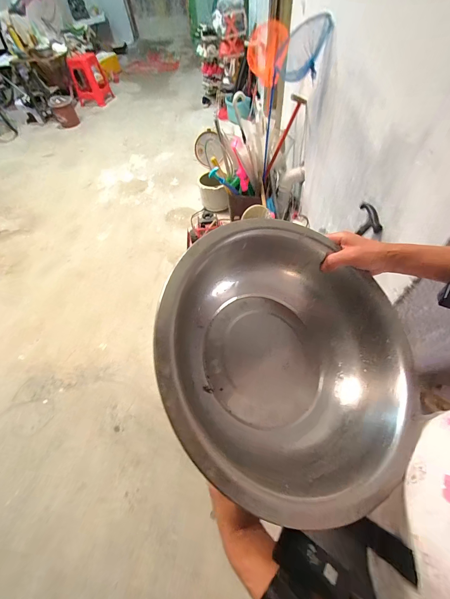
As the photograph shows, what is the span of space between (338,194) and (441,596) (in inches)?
44.49

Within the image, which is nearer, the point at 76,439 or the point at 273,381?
the point at 273,381

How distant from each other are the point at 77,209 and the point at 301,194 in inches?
66.20

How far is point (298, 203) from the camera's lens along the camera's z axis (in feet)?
5.231

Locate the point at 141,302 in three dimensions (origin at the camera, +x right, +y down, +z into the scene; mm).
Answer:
(-529, 16, 1614)

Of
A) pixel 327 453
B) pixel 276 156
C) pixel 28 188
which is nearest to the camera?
pixel 327 453

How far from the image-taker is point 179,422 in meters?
0.234

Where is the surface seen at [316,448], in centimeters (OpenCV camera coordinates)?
(12.3, 20.1, 34.6)

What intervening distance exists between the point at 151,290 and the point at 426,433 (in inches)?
60.12

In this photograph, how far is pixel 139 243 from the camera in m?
1.892

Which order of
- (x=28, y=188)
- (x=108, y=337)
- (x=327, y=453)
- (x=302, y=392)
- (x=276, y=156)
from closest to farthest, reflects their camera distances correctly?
(x=327, y=453) < (x=302, y=392) < (x=108, y=337) < (x=276, y=156) < (x=28, y=188)

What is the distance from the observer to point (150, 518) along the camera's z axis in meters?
1.009

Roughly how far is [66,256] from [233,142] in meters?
1.324

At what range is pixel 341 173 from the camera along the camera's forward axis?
1.008 metres

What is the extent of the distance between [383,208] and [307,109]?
96.9cm

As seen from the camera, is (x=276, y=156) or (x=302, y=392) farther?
(x=276, y=156)

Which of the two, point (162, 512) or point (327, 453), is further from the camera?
point (162, 512)

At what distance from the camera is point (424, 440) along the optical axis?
1.049 feet

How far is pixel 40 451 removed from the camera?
1129mm

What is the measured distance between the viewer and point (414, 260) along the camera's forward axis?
372 mm

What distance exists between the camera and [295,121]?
1.437m

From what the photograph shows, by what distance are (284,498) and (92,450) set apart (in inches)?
46.16

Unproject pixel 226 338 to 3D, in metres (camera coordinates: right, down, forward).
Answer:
(0.002, 0.061, 0.396)
